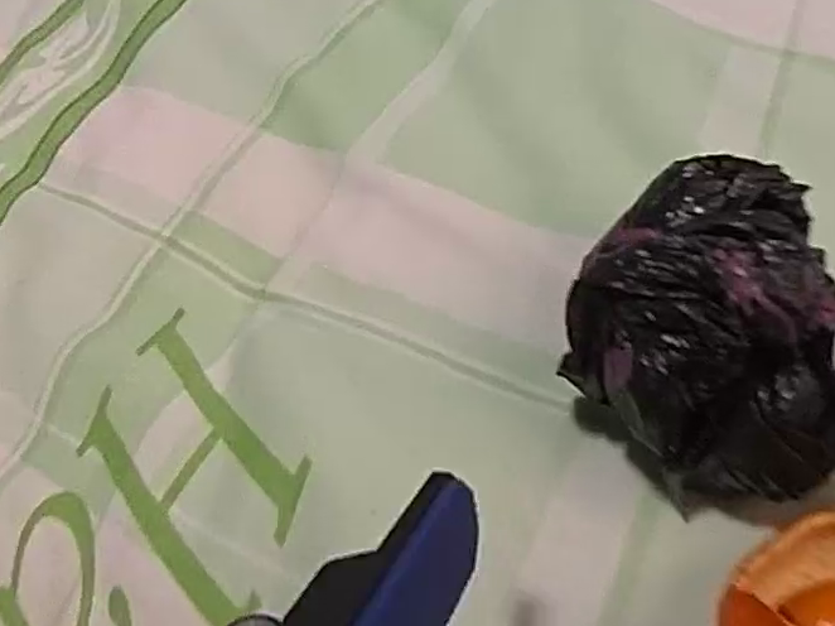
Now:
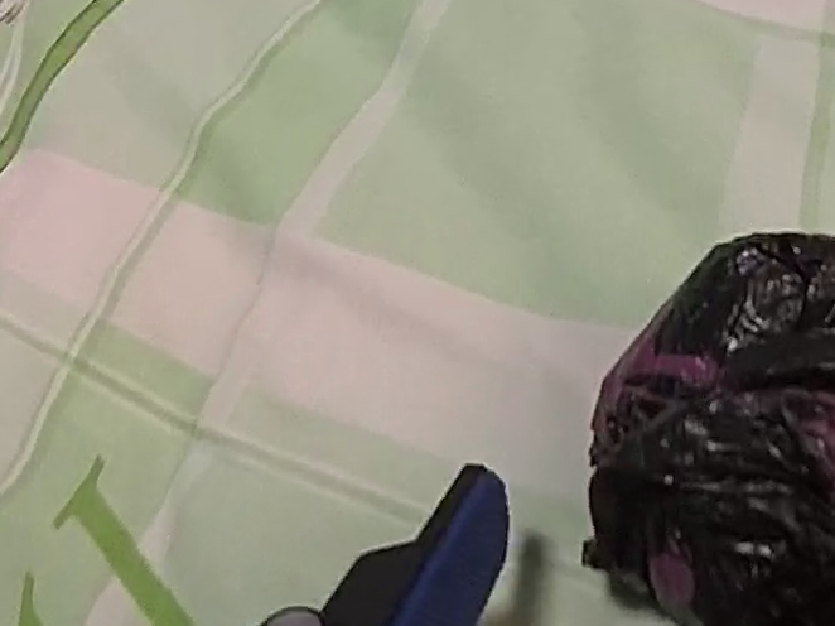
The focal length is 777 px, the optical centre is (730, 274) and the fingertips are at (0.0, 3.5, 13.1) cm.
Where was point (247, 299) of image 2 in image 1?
[319, 204]
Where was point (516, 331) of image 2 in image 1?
[518, 237]
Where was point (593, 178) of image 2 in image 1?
[588, 138]
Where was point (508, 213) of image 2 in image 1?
[522, 158]
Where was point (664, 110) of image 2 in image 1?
[649, 95]
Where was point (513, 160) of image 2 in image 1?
[530, 122]
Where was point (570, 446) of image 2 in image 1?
[552, 314]
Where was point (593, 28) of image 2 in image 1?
[600, 32]
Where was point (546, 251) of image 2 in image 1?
[546, 185]
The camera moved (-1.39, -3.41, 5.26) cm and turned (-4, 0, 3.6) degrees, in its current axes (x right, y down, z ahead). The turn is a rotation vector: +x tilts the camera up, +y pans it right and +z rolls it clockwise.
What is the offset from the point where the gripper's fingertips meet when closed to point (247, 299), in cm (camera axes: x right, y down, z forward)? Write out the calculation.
Same point in image 1: (319, 204)
Lens distortion: too large to triangulate
Depth ~ 15.6 cm
Right of the camera ~ -11.3 cm
Down from the camera ~ 0.6 cm
Offset = (right, down, depth) - fingertips = (-11.3, 0.6, 15.6) - (0.0, 3.5, 13.1) = (-11.3, -2.9, 2.5) cm
Would closing now pinch that exact spot? no
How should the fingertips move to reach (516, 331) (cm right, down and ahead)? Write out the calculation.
Same point in image 1: (518, 237)
Lens distortion: small
Without the rotation = (518, 237) rotated by (4, 0, -3.6) degrees = (513, 196)
Parallax in y = 196 - 331 = -135 px
Pixels from centre = 196 - 274 = -78 px
Depth = (focal length * move down - pixels from centre * move ahead) / parallax = (777 * (-3.41) - (-78) * 5.26) / (-135) = (-2649.57 - (-410.28)) / (-135) = -2239.29 / (-135) = 16.6 cm
Right of the camera ~ -4.7 cm
Down from the camera ~ 1.3 cm
Offset = (right, down, depth) - fingertips = (-4.7, 1.3, 16.6) - (0.0, 3.5, 13.1) = (-4.7, -2.2, 3.5) cm
Would closing now pinch that exact spot? no
